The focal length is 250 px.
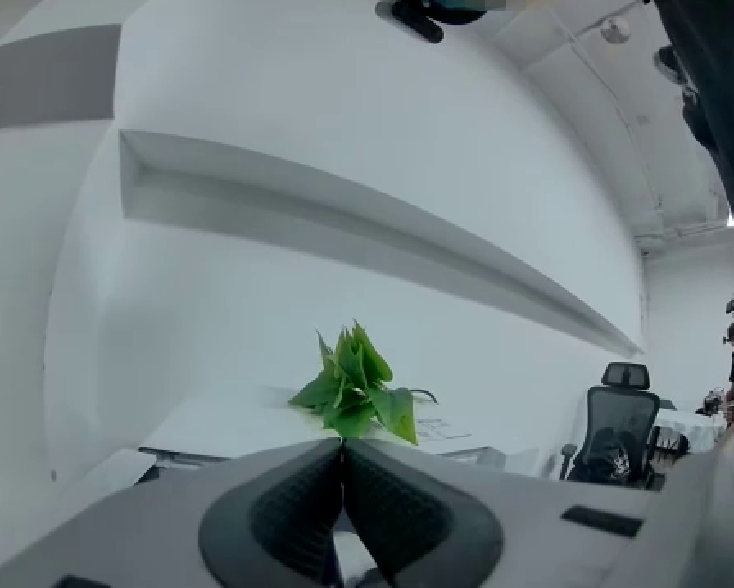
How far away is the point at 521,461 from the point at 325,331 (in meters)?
0.513

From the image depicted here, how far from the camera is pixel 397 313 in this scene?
2.456 ft

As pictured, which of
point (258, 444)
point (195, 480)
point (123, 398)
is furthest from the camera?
point (123, 398)

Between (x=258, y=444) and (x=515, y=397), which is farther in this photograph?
(x=515, y=397)

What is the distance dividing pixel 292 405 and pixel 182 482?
10.03 inches

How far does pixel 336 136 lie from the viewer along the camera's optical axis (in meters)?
0.529

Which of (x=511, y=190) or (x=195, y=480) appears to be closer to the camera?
(x=195, y=480)

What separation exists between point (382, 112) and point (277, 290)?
0.552 metres

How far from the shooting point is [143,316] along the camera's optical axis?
43.3cm

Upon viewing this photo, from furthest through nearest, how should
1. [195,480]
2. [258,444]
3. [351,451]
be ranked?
[258,444], [351,451], [195,480]

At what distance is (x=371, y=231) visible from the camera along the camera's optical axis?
730 mm

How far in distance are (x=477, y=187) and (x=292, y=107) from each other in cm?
57.4

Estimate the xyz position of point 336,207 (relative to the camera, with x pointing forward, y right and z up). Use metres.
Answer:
(0.664, -0.080, 0.240)

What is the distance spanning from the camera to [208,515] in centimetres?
4.1

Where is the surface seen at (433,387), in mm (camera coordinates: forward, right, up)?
(793, 230, -313)

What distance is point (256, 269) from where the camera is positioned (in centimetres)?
57.1

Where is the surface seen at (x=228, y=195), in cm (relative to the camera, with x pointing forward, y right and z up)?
(55.2, -34.2, 25.6)

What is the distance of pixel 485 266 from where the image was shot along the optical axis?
37.08 inches

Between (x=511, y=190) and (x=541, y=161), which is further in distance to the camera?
(x=541, y=161)

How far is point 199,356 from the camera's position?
485 mm

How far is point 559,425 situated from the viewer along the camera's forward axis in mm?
1270

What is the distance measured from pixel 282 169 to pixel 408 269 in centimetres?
46.4

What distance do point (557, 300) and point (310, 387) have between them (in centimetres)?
145.4
